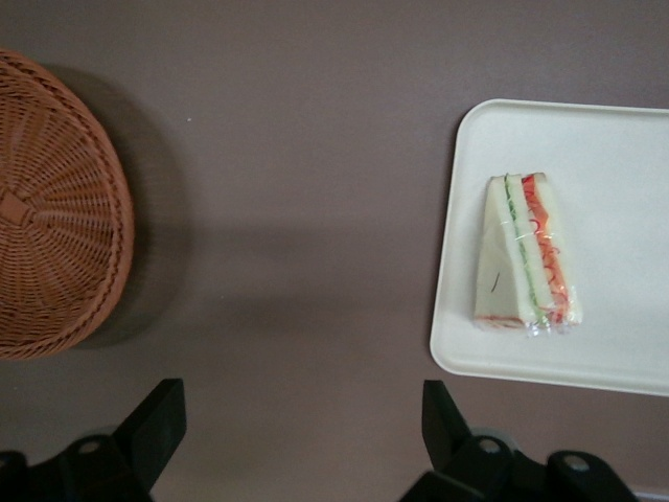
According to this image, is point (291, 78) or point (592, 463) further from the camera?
point (291, 78)

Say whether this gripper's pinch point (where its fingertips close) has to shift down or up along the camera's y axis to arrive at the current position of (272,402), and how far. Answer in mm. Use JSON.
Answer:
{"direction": "down", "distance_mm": 110}

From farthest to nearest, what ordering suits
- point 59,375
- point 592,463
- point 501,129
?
point 59,375 → point 501,129 → point 592,463

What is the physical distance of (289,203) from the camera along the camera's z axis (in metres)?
0.400

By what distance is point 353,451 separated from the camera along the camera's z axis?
45.5 cm

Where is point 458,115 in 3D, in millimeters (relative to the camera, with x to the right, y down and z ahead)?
(110, -128, 368)

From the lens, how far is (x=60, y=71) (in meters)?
0.390

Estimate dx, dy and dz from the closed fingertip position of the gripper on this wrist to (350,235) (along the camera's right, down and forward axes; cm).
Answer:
(2.5, -7.3, 23.8)

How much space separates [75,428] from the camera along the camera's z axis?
48.1cm

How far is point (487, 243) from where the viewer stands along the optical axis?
1.210 ft

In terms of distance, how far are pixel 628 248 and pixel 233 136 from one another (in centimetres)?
39.0

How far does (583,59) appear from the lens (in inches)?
13.73

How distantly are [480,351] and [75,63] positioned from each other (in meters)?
0.489

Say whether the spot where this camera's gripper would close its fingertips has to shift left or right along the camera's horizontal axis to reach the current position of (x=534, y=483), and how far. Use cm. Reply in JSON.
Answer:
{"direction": "right", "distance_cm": 6.0}

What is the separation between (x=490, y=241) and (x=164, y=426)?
0.308 metres

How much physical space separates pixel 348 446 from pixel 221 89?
397mm

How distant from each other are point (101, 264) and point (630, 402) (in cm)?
55.9

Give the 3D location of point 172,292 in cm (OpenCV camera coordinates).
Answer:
(-17.5, 3.8, 43.1)

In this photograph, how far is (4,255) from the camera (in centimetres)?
42.1

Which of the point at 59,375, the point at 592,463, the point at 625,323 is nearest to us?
the point at 592,463

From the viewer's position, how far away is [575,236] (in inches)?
15.03

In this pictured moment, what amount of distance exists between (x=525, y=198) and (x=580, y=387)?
21.4 cm

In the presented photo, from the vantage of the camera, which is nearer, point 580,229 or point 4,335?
point 580,229

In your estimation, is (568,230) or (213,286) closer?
(568,230)

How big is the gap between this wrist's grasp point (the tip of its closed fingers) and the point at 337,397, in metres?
0.297

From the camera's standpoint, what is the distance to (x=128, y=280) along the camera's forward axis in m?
0.432

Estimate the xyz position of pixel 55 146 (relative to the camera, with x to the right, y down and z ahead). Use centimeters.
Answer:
(-27.2, -10.6, 39.0)
